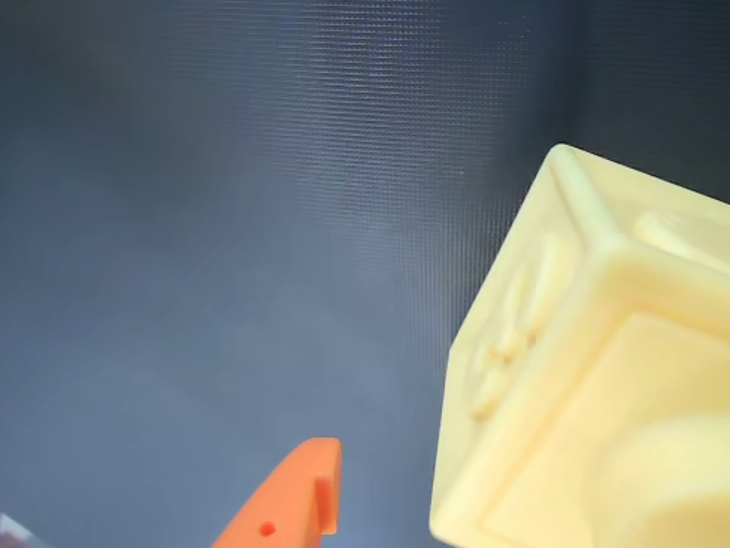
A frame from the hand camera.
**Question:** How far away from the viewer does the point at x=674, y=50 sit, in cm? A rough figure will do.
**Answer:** ~16 centimetres.

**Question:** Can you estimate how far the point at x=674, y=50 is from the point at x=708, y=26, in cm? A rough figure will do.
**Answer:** ~1 centimetre.

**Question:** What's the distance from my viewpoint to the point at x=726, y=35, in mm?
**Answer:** ~159 millimetres.

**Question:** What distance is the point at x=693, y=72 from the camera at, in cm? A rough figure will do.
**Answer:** ~16 centimetres.

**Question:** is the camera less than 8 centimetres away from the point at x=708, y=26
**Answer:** No.

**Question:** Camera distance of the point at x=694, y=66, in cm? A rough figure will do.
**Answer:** ~16 centimetres.

